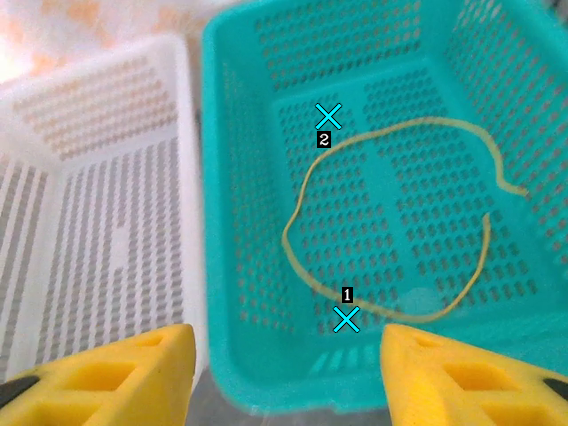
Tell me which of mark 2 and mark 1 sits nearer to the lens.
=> Mark 1
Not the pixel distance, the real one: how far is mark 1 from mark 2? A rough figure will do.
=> 21 cm
